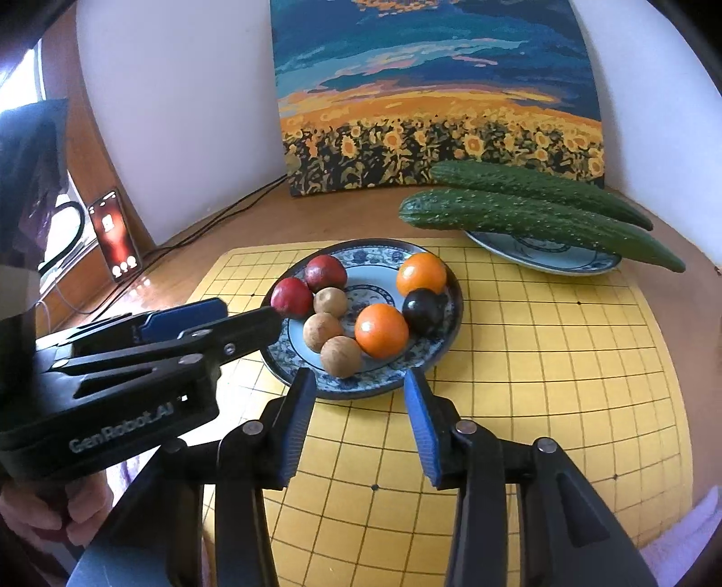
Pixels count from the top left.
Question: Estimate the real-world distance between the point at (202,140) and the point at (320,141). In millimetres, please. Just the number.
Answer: 223

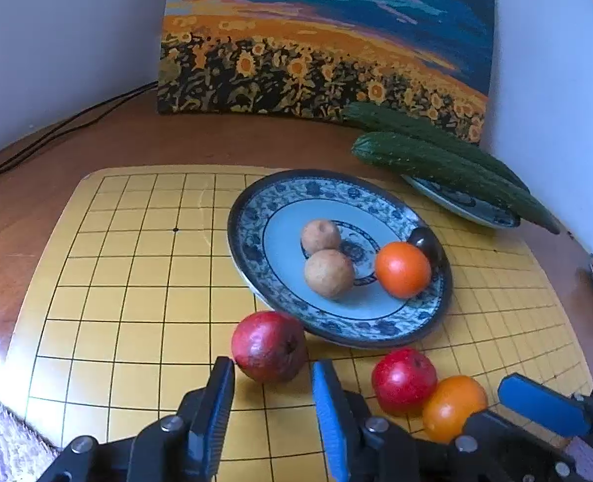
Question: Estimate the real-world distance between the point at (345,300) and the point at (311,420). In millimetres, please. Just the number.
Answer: 68

